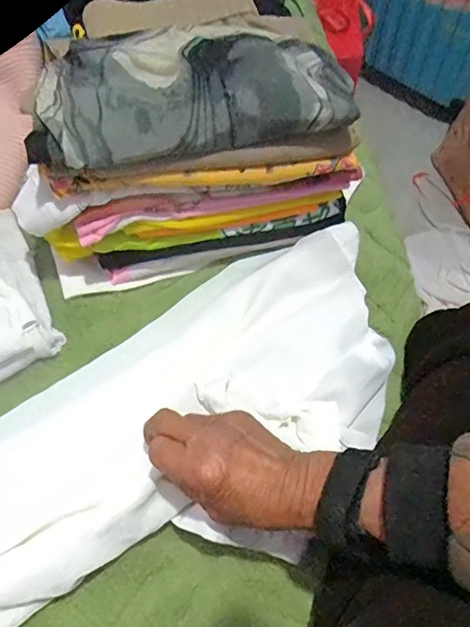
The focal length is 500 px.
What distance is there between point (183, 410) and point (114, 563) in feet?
0.428

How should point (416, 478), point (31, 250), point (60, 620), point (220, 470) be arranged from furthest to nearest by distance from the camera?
point (31, 250) > point (60, 620) > point (220, 470) > point (416, 478)

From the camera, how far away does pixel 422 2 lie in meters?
1.051

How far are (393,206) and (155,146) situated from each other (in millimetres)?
838

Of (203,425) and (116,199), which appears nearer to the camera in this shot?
(203,425)

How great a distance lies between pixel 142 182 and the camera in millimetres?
424

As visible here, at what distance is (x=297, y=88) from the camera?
397 millimetres

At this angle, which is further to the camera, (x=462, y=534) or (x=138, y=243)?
(x=138, y=243)

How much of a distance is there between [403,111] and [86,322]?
3.450ft

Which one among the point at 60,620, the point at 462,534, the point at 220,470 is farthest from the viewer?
the point at 60,620

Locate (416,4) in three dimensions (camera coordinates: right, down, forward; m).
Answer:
(0.388, -0.661, 1.064)

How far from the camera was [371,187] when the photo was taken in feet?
1.951

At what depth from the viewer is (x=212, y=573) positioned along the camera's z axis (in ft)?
1.324

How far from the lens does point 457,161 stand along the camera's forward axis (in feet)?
3.533

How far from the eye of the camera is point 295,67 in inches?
16.19

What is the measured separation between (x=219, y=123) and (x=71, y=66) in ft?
0.418

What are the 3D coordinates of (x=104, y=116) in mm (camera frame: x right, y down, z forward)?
(-101, -153, 387)

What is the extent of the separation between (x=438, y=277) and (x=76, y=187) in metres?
0.825

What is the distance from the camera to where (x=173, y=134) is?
15.40 inches

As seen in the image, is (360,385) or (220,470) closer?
(220,470)

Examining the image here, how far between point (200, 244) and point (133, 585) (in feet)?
1.021

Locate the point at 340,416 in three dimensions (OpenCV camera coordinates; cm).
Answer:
(9.1, 8.9, 42.9)

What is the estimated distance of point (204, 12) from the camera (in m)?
0.475
